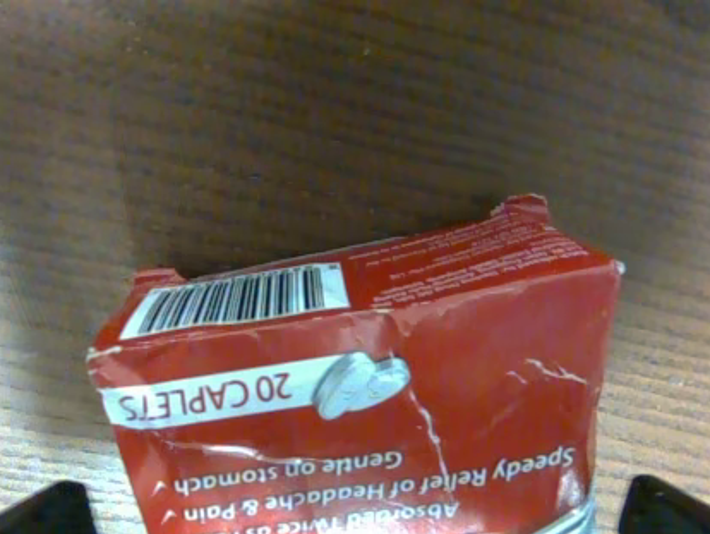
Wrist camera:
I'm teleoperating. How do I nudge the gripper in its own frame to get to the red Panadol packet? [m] 0.002 m to the right, 0.032 m up and 0.011 m back
